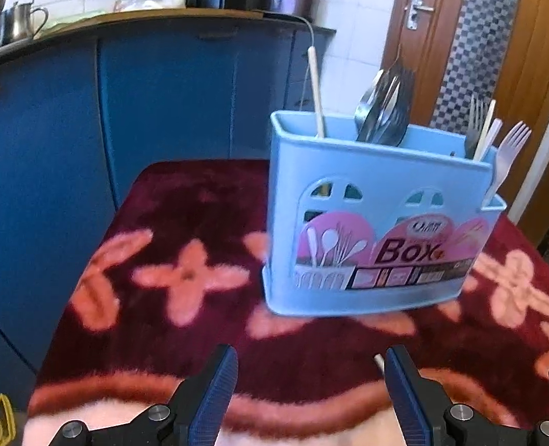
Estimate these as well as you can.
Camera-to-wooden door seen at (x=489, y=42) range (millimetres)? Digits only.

1020

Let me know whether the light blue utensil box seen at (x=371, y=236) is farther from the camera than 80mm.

Yes

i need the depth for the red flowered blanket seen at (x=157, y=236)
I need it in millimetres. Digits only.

312

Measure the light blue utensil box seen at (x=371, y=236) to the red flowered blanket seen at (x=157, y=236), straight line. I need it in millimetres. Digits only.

217

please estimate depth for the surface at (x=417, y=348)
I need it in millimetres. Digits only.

208

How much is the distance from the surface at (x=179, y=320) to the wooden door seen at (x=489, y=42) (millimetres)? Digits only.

1590

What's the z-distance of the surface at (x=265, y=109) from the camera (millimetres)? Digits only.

1144

